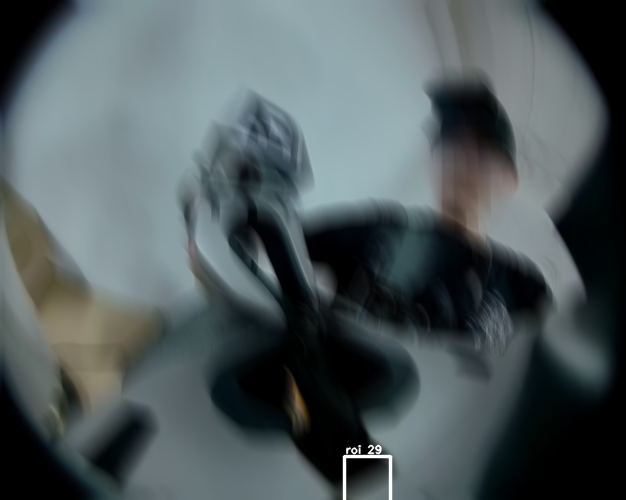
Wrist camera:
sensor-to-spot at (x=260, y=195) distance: 12 cm.
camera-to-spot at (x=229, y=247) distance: 10 cm.
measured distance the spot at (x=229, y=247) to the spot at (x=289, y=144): 11 cm.
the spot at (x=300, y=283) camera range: 12 cm.
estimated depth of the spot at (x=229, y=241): 10 cm.
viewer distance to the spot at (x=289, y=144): 12 cm.
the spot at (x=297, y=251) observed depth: 12 cm.
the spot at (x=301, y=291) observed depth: 11 cm.
